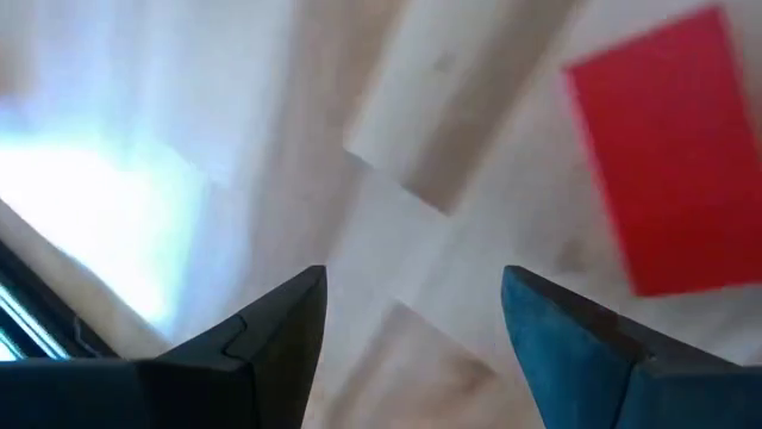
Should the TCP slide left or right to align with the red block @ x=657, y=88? right
